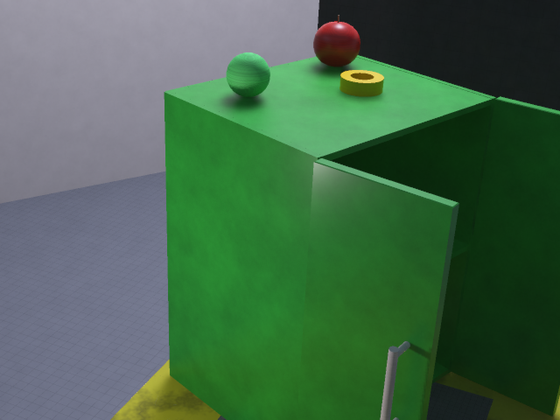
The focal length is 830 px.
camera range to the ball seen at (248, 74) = 105cm
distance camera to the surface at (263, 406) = 112cm
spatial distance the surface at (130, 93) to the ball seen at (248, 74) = 277cm
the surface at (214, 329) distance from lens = 116cm
